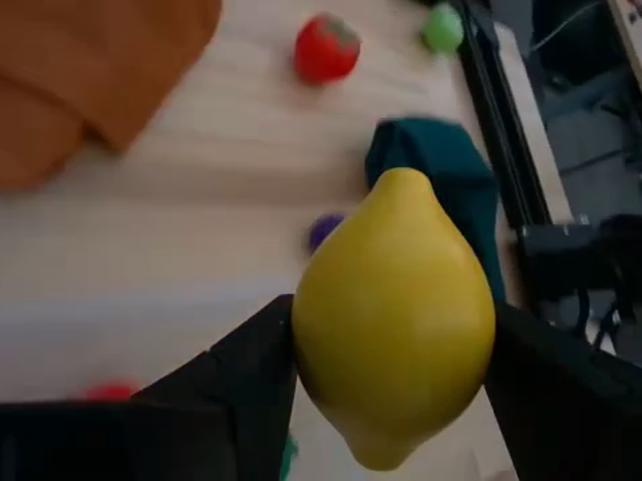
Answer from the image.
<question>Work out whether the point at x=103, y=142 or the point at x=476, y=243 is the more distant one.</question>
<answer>The point at x=476, y=243.</answer>
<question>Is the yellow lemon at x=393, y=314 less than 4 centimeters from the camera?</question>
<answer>no</answer>
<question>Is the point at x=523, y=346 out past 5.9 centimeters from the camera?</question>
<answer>yes</answer>
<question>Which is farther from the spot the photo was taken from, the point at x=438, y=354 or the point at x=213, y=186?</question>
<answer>The point at x=213, y=186 is the farther one.</answer>
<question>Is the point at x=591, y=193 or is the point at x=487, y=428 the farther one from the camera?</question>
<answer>The point at x=591, y=193 is deeper.</answer>
